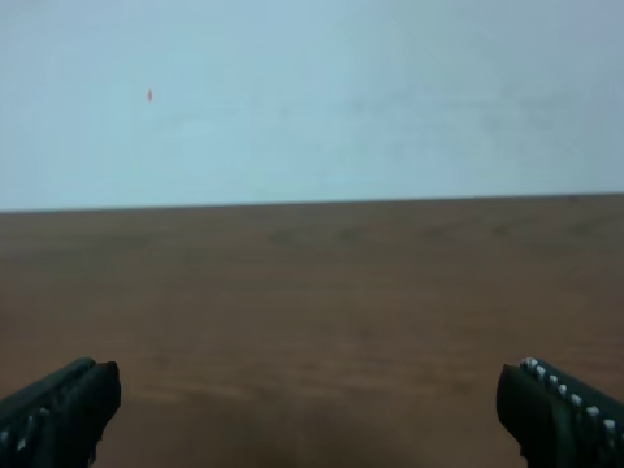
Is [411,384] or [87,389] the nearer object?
[87,389]

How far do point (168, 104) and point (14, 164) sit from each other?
25.4cm

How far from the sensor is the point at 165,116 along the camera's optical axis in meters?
0.580

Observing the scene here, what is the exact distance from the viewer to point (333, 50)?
541mm

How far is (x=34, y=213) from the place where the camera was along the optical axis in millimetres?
637

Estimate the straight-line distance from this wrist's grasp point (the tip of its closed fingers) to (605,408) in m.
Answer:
0.056

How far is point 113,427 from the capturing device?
0.328 metres

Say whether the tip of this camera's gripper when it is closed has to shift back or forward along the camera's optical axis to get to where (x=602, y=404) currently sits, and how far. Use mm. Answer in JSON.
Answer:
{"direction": "back", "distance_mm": 24}

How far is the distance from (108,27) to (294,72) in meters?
0.238

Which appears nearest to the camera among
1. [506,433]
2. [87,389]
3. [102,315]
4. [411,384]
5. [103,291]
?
[87,389]

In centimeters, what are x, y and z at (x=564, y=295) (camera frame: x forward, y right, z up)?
(44.8, 27.0, -6.6)

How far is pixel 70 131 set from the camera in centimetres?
58.9

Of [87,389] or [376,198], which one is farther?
[376,198]

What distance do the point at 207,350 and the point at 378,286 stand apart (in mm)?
194

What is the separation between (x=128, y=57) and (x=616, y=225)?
2.253 ft

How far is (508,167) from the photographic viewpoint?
62.4 cm

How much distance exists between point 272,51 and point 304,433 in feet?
1.467

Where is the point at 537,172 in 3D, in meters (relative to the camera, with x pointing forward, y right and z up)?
(0.628, 0.337, 0.092)

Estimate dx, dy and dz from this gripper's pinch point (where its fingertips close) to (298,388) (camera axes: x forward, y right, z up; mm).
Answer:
(261, -11, -96)

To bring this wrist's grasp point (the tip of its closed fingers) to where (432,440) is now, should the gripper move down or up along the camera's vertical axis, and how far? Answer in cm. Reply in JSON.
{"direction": "down", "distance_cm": 11.9}

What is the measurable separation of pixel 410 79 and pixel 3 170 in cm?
59.8

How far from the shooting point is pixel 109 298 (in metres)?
0.462

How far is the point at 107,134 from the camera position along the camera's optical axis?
0.591 m

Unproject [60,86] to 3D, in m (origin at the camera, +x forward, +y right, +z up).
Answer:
(0.558, -0.336, 0.197)

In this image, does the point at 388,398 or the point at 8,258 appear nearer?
the point at 388,398

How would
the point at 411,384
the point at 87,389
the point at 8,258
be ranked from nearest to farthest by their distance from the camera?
the point at 87,389
the point at 411,384
the point at 8,258

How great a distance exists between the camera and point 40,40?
20.93 inches
